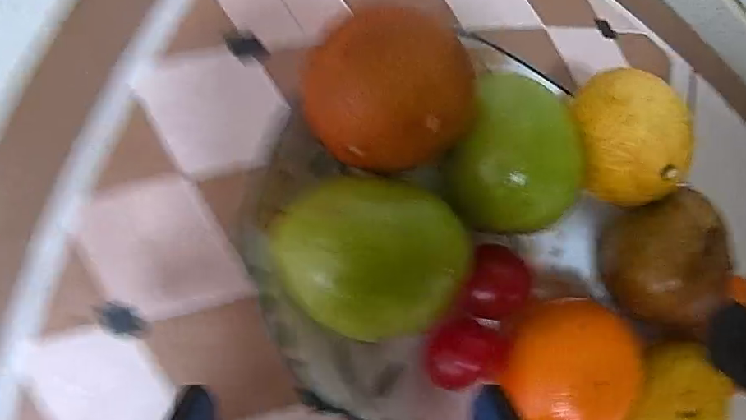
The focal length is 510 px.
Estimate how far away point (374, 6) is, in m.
0.139
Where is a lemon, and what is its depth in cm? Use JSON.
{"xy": [633, 139], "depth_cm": 15.7}
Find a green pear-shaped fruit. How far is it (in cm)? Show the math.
Location: (367, 257)
Endpoints: (295, 200), (444, 308)
Size in the image = √((444 − 295)² + (308 − 200)²) = 184 px
Physical size ≈ 5.6 cm
Depth = focal length × physical size ÷ size in the image = 510 × 5.6 ÷ 184 = 15.5 cm
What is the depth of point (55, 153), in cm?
17.1
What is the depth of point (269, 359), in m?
0.189
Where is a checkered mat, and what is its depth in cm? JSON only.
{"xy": [208, 275], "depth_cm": 18.5}
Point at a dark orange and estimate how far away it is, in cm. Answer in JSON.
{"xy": [385, 87], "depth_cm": 13.3}
